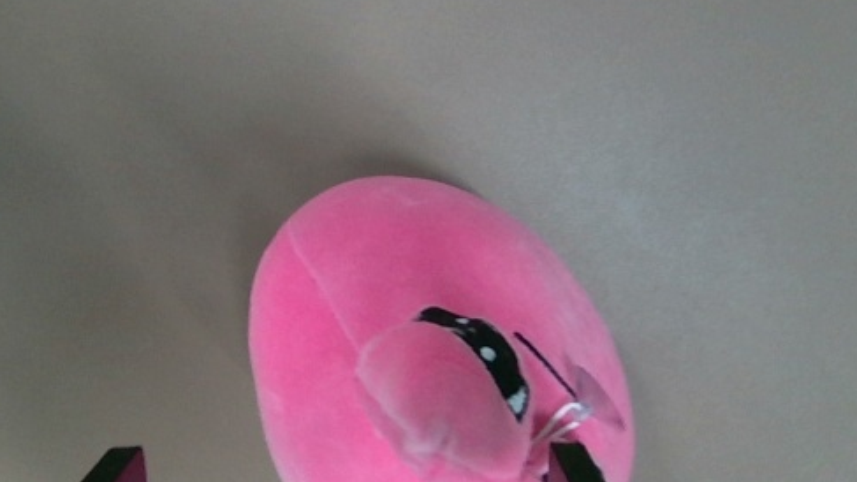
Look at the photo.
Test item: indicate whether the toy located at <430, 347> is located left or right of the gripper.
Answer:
For the toy located at <430, 347>, it's right.
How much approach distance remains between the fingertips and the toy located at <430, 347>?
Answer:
20 millimetres.
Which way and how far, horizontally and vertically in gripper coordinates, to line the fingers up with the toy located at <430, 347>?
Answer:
The gripper should go 21 millimetres right and 21 millimetres up.
